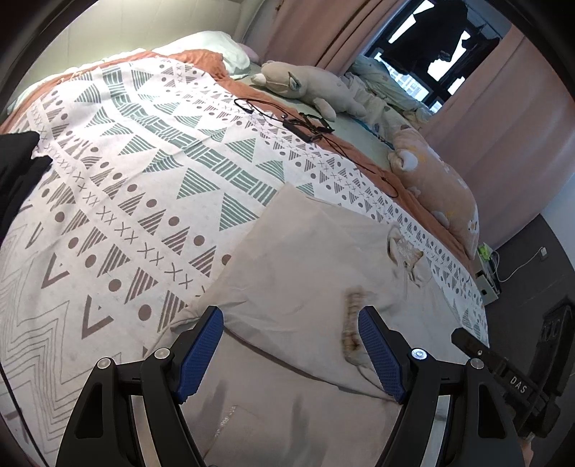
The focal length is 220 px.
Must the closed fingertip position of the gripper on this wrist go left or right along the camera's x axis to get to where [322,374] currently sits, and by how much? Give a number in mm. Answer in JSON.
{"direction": "right", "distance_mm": 41}

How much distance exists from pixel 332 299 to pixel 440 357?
13.22 inches

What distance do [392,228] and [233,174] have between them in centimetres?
38.4

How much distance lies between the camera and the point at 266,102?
0.642 meters

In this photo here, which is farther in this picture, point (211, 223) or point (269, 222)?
point (269, 222)

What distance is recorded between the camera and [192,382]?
6.4 centimetres

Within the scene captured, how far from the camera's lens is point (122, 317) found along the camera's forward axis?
0.166 m

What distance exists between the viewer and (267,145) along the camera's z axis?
46.6 cm

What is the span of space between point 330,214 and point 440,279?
0.430 meters

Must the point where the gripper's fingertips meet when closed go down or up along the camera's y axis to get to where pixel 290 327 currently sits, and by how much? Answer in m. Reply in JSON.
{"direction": "down", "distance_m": 0.060}

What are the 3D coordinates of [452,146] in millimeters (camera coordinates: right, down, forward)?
(1053, -669, 1019)

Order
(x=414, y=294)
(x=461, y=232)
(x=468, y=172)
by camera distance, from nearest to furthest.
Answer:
(x=414, y=294)
(x=461, y=232)
(x=468, y=172)

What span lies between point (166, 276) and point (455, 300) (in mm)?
745

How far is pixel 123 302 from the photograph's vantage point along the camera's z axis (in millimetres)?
174

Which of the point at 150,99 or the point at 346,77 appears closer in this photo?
the point at 150,99

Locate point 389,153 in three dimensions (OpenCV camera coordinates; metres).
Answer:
(0.512, -0.492, 0.973)

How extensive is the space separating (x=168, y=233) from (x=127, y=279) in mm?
82

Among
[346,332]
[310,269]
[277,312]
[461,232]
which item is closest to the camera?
[277,312]

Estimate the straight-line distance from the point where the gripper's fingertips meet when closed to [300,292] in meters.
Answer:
0.166

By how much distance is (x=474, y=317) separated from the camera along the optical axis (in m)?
0.554

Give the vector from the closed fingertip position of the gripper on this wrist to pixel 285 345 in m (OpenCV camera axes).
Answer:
(-0.004, 0.076, 0.109)

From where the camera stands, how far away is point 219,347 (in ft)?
0.679

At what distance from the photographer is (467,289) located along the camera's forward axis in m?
0.624

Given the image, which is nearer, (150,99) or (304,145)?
(150,99)

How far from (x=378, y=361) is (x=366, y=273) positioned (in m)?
0.318

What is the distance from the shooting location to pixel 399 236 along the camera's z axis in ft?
1.624

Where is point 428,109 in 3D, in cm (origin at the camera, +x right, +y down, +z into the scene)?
(108.4, -109.6, 120.4)
